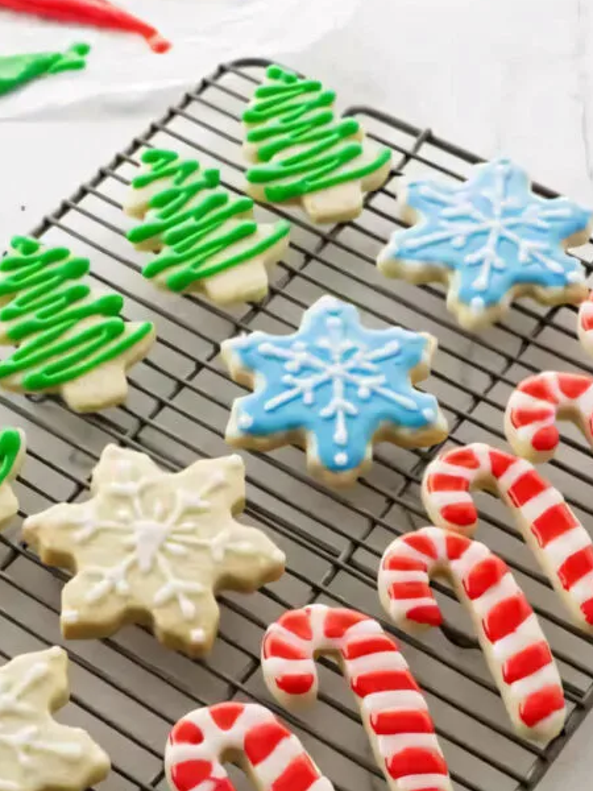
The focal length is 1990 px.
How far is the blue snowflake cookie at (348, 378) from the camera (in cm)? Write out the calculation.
Edge pixels: (225, 429), (447, 429)
Real span: about 7.9 cm
Span in pixels = 447 - 225 = 222 px
Distance = focal length * real span / span in pixels = 1990 * 7.9 / 222 = 70.8 cm
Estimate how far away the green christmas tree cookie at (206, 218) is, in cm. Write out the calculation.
Edge pixels: (130, 187), (283, 251)
Real span: about 6.4 cm
Span in pixels = sqrt((283 - 130)^2 + (251 - 187)^2) = 166 px
Distance = focal length * real span / span in pixels = 1990 * 6.4 / 166 = 76.7 cm
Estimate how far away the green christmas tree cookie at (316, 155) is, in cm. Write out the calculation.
Edge pixels: (241, 116), (390, 173)
Real span: about 6.3 cm
Span in pixels = sqrt((390 - 241)^2 + (173 - 116)^2) = 160 px
Distance = focal length * real span / span in pixels = 1990 * 6.3 / 160 = 78.4 cm
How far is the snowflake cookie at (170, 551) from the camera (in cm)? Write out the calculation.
Edge pixels: (36, 554), (284, 554)
Real span: about 8.3 cm
Span in pixels = 284 - 36 = 248 px
Distance = focal length * real span / span in pixels = 1990 * 8.3 / 248 = 66.6 cm
